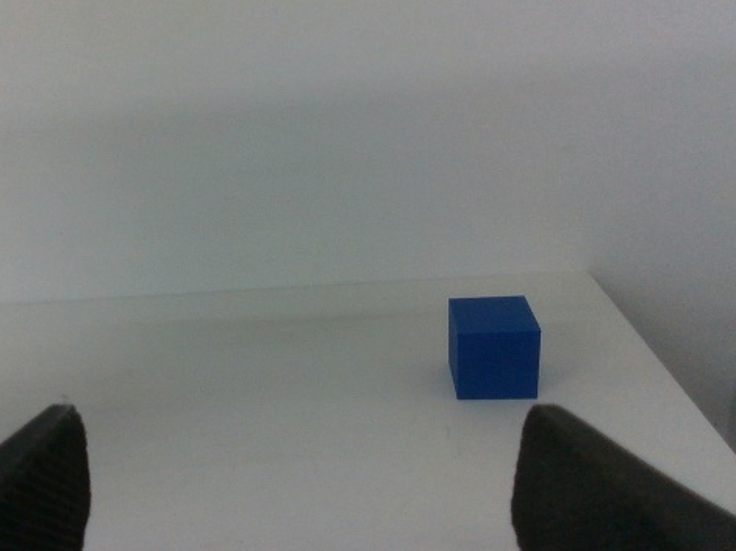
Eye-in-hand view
Q1. Must the end effector translate rightward to align with the blue cube?
A1. yes

Q2. Give me the depth of the blue cube. In inches, please.
A2. about 18 inches

